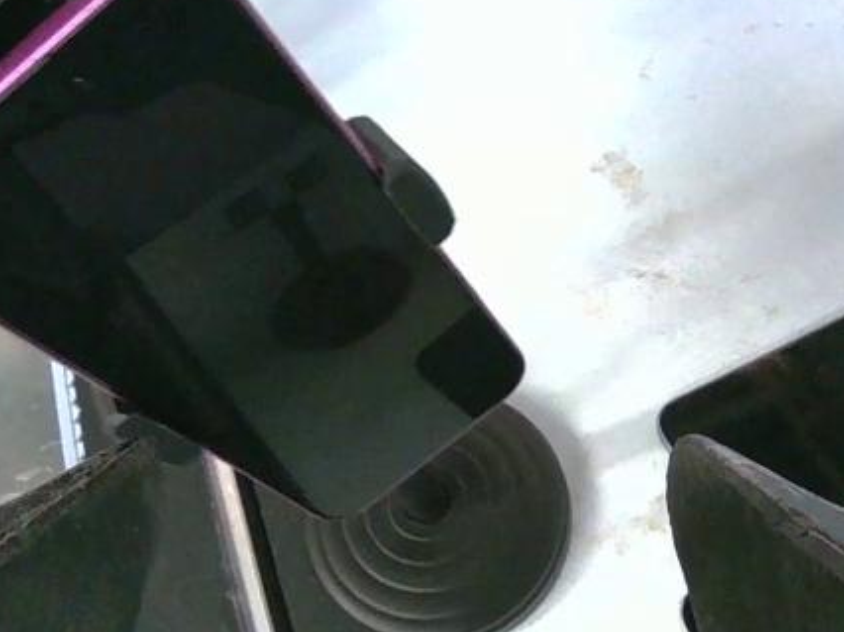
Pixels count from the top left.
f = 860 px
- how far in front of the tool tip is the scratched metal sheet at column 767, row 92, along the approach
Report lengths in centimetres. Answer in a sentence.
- Projected onto the approach axis, the distance from the fingertips to the scratched metal sheet at column 767, row 92 comes to 29.3 cm.
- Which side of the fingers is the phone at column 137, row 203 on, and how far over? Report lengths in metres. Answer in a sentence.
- The off-center distance of the phone at column 137, row 203 from the gripper centerline is 0.047 m left.
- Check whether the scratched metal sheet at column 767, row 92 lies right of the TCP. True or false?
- true
